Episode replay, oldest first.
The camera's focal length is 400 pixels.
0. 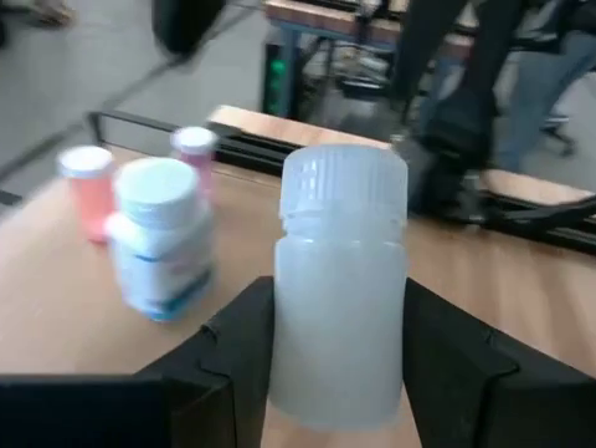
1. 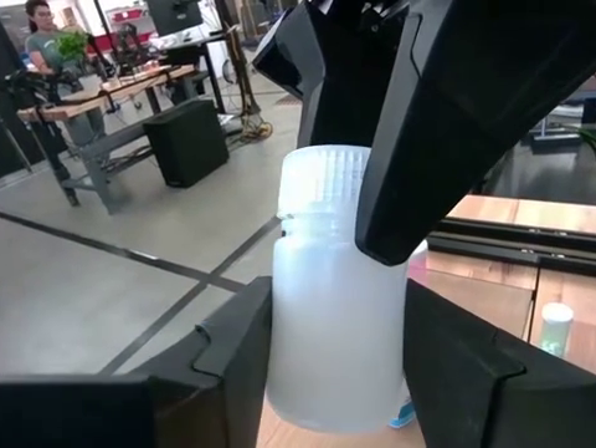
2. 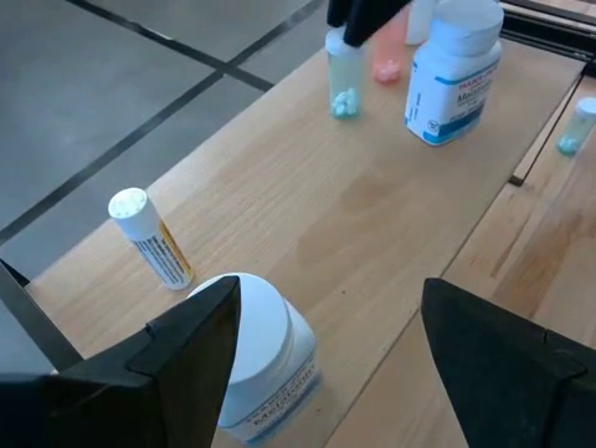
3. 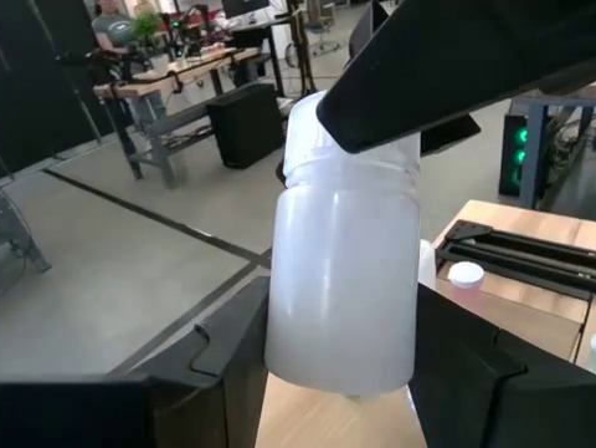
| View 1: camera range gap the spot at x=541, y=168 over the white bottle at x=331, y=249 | 2021 millimetres. |
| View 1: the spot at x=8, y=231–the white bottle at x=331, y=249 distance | 4065 millimetres. |
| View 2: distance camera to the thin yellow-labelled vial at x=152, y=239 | 196 millimetres. |
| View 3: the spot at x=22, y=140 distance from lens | 4147 millimetres. |
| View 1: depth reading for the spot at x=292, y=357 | 92 millimetres. |
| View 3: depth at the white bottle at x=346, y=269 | 85 millimetres. |
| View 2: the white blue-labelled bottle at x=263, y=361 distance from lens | 124 millimetres. |
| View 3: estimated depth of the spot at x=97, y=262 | 2532 millimetres. |
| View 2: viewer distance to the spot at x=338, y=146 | 292 millimetres. |
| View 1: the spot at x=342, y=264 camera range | 90 millimetres. |
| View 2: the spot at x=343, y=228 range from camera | 251 millimetres. |
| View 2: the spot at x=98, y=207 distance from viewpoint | 1618 millimetres. |
